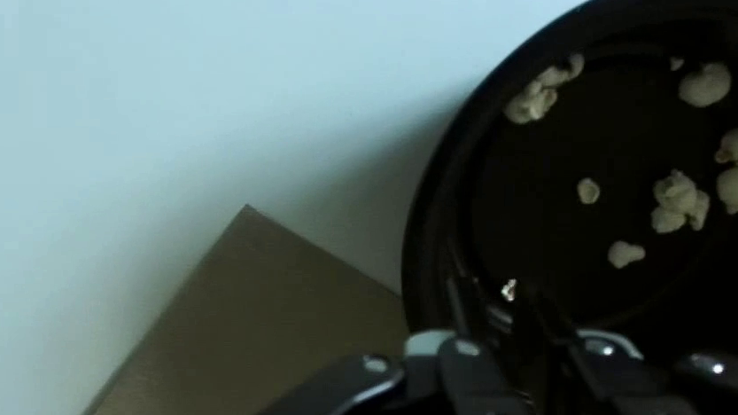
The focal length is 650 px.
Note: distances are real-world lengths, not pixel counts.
Q: Next, the distance between the spot at column 698, row 72 and the spot at column 236, row 350.
A: Approx. 21.2 cm
Q: From the camera, how far is the spot at column 264, row 364?
A: Approx. 27.6 cm
Q: please estimate depth for the spot at column 236, row 350
A: Approx. 27.2 cm
Q: Is the spot at column 698, row 72 less than 56 cm away from where the picture was taken? (yes/no)
A: Yes
Q: Report the depth value at the spot at column 49, row 406.
A: Approx. 27.1 cm
Q: depth of the spot at column 27, row 154
A: Approx. 23.0 cm
Q: Compute the norm of the vector from the spot at column 516, row 158 to the spot at column 27, row 154.
A: Approx. 17.8 cm
Q: Checking: how far is the spot at column 516, row 158 from my camera right now?
A: Approx. 25.5 cm
